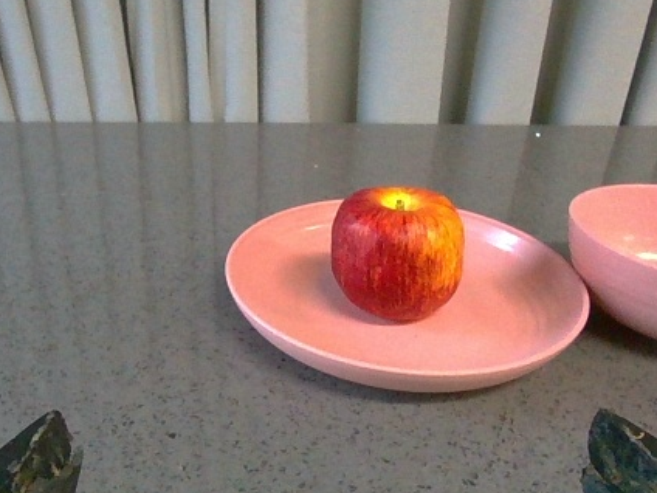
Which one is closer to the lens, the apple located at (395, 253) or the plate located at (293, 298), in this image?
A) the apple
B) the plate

A

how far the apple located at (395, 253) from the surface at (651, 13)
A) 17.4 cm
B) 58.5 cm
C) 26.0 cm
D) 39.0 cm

B

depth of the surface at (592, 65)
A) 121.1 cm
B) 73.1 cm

B

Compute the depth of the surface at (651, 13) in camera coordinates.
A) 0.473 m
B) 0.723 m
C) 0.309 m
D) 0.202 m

B

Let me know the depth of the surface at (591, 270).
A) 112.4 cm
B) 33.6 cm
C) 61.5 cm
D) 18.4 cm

B

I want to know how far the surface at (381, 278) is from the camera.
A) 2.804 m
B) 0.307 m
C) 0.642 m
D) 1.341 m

B

